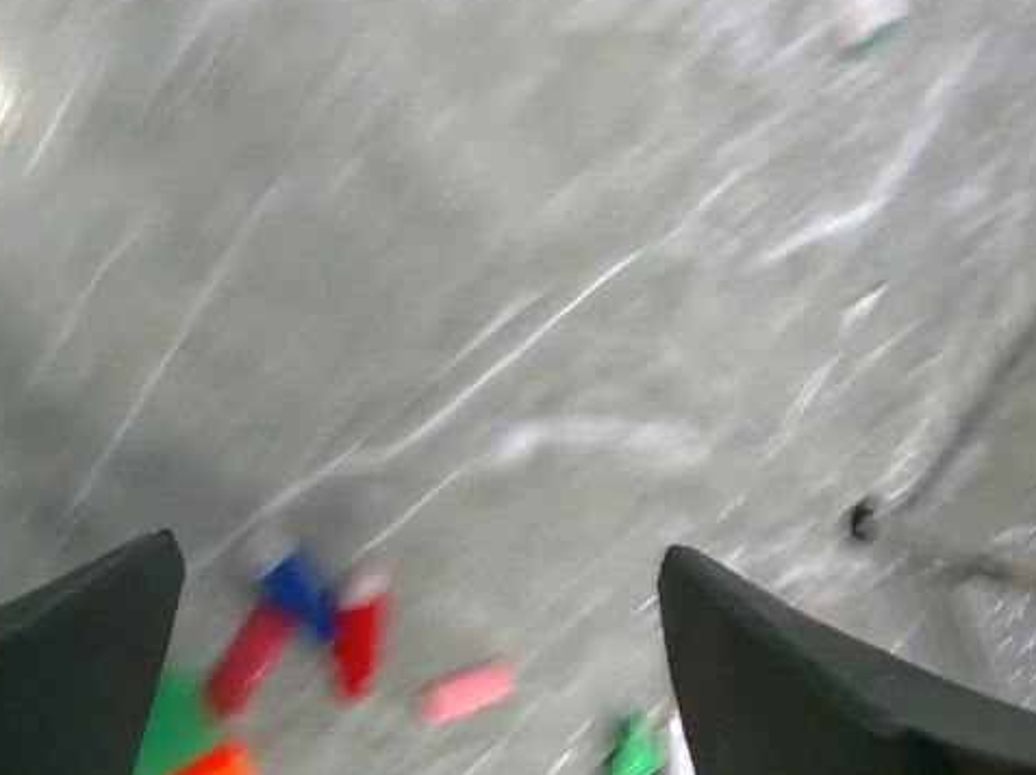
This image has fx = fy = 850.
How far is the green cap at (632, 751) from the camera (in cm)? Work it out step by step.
Real size ≈ 2.1 cm
Edge pixels: (608, 765), (654, 740)
Size in pixels = √((654 - 608)² + (765 - 740)²) = 52 px
Distance = focal length · real size / size in pixels = 850 · 2.1 / 52 = 34.3 cm
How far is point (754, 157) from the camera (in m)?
0.302
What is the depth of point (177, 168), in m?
0.195
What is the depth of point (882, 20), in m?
0.308
